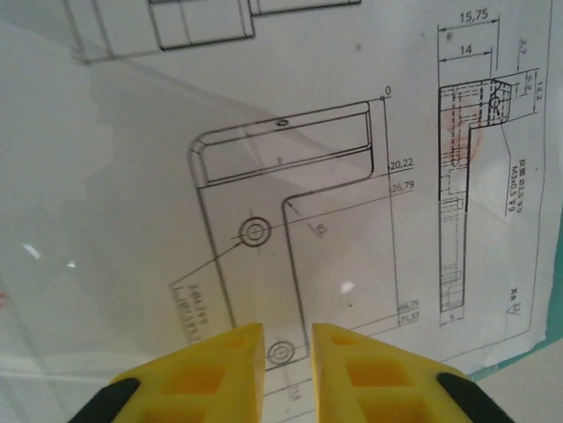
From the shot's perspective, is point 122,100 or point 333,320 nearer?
point 122,100

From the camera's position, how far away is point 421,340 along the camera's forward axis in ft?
0.401

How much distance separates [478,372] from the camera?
0.137 m

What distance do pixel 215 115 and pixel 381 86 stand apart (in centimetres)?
4.3

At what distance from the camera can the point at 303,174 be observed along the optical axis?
0.091m

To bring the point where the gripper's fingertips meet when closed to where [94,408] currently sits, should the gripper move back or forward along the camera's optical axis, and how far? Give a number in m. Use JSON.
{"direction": "back", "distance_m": 0.039}

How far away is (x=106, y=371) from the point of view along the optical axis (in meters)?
0.093

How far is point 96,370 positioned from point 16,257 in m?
0.037

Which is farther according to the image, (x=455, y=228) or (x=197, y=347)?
(x=455, y=228)

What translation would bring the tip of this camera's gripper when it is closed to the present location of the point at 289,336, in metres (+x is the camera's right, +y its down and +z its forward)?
(0.001, 0.003, 0.012)

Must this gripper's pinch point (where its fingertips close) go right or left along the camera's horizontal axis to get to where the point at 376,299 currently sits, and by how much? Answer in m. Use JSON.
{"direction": "right", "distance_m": 0.029}

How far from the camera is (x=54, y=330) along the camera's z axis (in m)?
0.086

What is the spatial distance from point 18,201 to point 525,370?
191 mm

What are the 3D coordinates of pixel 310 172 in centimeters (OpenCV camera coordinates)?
(0.8, -1.0, 9.1)

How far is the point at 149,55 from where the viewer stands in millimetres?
73

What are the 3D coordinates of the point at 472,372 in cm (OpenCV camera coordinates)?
(7.6, 6.4, 13.6)

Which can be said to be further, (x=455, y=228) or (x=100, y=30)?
(x=455, y=228)

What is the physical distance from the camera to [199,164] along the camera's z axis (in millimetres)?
83

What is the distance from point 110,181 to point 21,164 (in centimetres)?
1.8

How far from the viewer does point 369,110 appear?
0.297ft

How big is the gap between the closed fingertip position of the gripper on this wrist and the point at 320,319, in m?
0.017

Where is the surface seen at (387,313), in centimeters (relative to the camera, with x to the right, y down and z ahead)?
(3.5, 3.4, 11.4)

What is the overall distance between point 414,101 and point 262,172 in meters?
0.046

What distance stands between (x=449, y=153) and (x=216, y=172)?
0.067 meters

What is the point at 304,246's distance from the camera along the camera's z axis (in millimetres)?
97
